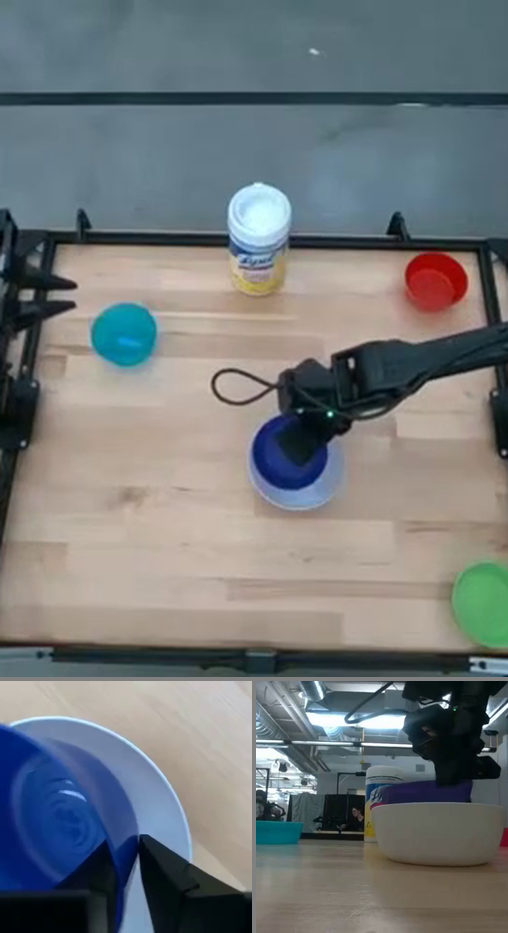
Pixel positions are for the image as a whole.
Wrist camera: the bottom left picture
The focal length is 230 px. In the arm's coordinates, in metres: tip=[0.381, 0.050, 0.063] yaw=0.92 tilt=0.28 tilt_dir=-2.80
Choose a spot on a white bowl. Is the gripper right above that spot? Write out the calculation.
White bowl: at (167, 814)
Spot straight below the gripper: (145, 812)
Offset right in the image ≈ 0.017 m
Offset up in the image ≈ -0.001 m
Image right, in the arm's axes = (cos(yaw), sin(yaw)) = (cos(0.92), sin(0.92)) = (0.606, 0.796)
Image up, in the arm's axes = (-sin(yaw), cos(yaw)) = (-0.796, 0.606)
Move = offset right × image right + offset up × image up = 0.017 × (0.606, 0.796) + (-0.001) × (-0.796, 0.606) = (0.011, 0.013) m
Goal = tip + move = (0.381, 0.050) + (0.011, 0.013) = (0.392, 0.063) m
Distance to move = √(0.011² + 0.013²) = 0.017 m
Lined up (within 0.02 m)? 0.017 < 0.02, so yes
